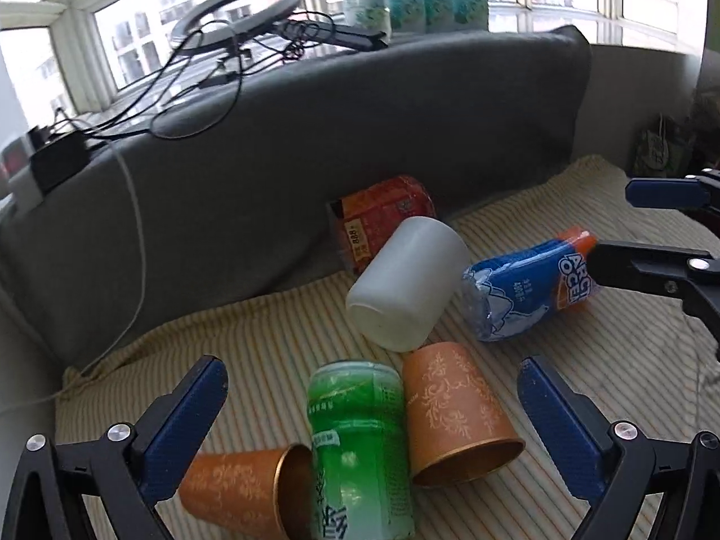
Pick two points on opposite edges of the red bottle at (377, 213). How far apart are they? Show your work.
Actual size: about 9.9 cm
Edge pixels: (339, 243), (419, 183)
Apparent size = sqrt((419 - 339)^2 + (243 - 183)^2) = 100 px
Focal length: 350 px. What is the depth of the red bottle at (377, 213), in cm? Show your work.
Depth = focal length * actual size / apparent size = 350 * 9.9 / 100 = 34.6 cm
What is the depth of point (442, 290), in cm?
26.3
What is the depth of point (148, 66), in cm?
74.6
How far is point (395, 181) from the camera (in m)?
0.345
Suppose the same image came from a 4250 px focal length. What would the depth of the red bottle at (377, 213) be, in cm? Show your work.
Depth = focal length * actual size / apparent size = 4250 * 9.9 / 100 = 420.8 cm
